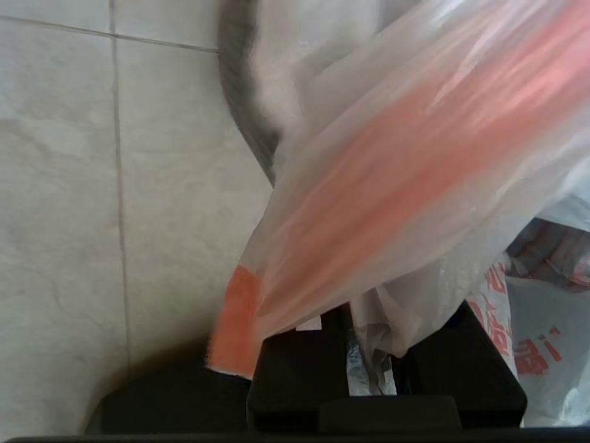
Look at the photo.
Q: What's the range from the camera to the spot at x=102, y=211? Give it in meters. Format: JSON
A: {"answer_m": 0.41}
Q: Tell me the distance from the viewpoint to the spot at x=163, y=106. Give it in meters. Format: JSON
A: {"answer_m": 0.37}
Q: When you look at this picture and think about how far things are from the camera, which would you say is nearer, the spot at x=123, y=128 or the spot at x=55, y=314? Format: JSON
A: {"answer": "spot at x=123, y=128"}
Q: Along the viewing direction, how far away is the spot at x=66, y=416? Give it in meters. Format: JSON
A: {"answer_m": 0.58}
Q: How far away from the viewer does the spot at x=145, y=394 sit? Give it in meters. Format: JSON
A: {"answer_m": 0.52}
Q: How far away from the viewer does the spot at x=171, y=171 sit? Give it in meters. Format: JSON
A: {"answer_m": 0.41}
